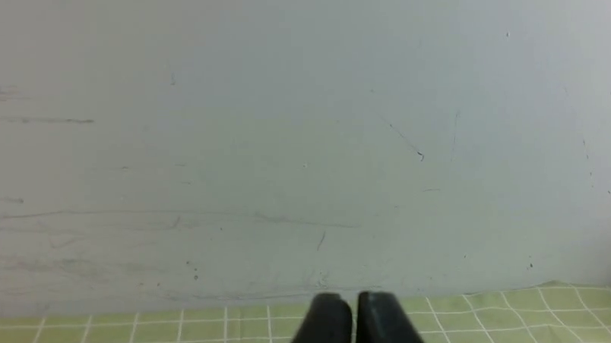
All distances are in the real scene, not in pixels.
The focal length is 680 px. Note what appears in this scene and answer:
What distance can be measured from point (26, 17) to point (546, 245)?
623mm

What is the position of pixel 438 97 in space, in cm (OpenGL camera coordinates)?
(14.1, 7.9, -72.3)

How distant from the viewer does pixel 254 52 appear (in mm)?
676

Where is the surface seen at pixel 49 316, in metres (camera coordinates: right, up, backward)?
(-0.275, -0.157, -0.761)

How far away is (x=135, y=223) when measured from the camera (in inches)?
29.04

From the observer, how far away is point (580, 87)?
2.426 feet

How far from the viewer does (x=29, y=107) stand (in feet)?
2.199

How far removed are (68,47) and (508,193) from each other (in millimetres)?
495

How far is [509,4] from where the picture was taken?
2.259 ft

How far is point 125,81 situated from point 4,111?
0.381 ft

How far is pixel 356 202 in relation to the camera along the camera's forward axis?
0.764 meters

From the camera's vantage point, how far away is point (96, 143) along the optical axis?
69.4 centimetres

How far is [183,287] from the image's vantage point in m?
0.778

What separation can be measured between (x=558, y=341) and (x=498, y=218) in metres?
0.152

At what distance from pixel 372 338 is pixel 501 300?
76.7cm

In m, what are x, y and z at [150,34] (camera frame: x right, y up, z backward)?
(-0.146, 0.129, -0.656)

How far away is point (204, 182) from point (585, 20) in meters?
0.435

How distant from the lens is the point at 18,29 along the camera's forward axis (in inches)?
25.16
